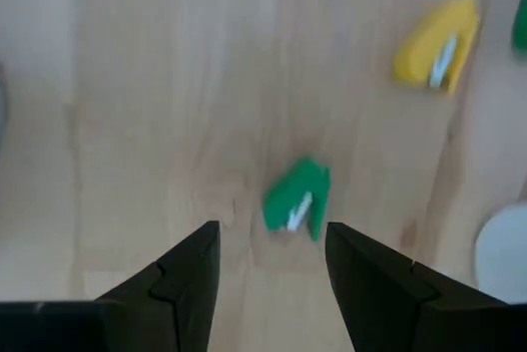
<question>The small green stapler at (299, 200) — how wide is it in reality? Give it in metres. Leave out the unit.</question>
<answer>0.030</answer>
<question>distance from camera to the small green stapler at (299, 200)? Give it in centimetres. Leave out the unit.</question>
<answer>16.1</answer>
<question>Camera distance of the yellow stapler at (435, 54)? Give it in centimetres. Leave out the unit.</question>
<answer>13.8</answer>
